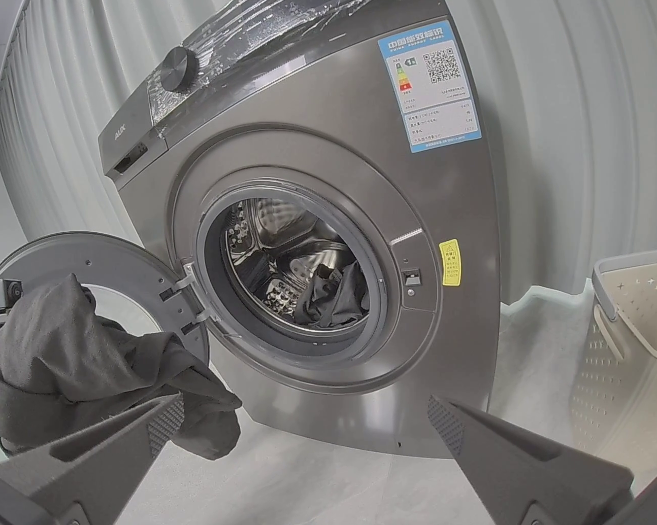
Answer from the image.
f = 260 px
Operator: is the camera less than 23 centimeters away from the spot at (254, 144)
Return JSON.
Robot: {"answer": false}
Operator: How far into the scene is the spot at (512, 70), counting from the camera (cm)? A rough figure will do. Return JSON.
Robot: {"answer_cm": 54}
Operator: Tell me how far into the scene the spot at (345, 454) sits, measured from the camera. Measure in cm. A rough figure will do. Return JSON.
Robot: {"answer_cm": 55}
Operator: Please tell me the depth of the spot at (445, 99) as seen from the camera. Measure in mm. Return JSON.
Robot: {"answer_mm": 202}
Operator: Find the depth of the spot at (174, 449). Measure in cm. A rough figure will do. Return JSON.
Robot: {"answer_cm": 63}
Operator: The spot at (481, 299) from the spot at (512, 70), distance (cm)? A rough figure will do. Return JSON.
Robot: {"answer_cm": 70}
